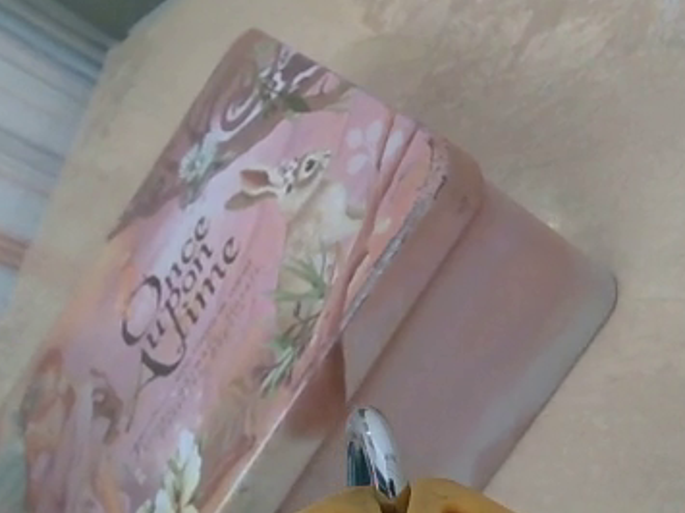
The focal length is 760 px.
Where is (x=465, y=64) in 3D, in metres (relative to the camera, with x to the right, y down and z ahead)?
(0.057, -0.088, 0.341)

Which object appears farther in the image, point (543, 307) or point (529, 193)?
point (529, 193)

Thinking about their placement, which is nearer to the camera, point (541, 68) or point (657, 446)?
point (657, 446)

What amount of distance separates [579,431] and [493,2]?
210 millimetres

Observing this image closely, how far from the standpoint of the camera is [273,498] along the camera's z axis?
200 millimetres

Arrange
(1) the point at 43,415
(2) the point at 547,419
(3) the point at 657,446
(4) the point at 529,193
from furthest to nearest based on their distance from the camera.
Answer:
1. (1) the point at 43,415
2. (4) the point at 529,193
3. (2) the point at 547,419
4. (3) the point at 657,446

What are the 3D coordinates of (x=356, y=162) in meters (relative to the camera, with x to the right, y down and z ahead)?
(0.004, -0.027, 0.216)

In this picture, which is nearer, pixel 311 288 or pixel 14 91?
pixel 311 288

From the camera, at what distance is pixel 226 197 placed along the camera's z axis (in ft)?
0.881

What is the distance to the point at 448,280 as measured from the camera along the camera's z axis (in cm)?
19.8

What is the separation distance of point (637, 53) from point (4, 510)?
292mm

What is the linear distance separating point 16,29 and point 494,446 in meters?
0.758

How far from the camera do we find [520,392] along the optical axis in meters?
0.227

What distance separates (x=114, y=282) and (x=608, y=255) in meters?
0.191

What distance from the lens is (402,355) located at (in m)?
0.202

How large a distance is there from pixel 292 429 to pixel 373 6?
11.89 inches

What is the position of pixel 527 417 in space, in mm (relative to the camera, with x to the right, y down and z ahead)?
(59, 51, 234)

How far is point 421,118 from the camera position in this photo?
35.0 cm

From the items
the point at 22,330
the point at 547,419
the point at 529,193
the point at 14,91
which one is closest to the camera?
the point at 547,419

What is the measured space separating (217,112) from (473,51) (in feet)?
0.397

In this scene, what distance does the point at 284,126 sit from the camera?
0.258m

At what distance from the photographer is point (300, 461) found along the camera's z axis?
19.9 cm

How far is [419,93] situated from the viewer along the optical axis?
14.15 inches
